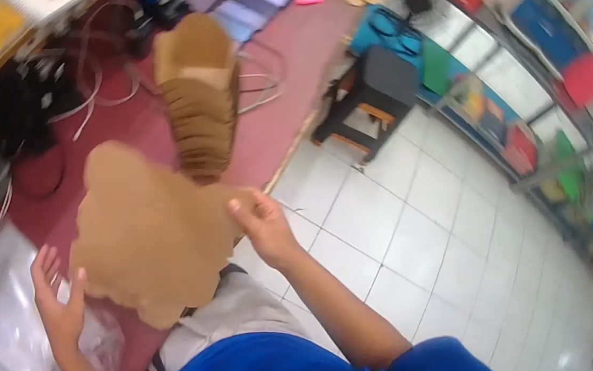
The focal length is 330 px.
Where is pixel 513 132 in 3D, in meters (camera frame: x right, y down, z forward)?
(1.584, -0.317, 1.943)

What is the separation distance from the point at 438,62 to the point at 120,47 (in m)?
1.908

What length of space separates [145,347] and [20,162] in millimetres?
523

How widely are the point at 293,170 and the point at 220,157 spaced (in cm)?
103.2

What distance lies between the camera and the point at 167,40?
0.390 m

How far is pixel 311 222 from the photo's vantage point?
1626 millimetres

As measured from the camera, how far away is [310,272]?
45.0 cm

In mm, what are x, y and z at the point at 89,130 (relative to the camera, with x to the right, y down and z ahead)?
(-496, -126, 664)

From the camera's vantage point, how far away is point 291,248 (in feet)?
1.462

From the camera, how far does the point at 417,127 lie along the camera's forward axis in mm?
1853

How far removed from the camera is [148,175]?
39.4 centimetres

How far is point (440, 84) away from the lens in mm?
1912

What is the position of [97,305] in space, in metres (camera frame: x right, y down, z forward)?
(-0.399, 0.266, 0.557)

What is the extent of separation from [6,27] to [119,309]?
1.864 feet

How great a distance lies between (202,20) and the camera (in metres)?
0.399

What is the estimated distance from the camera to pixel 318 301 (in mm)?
450
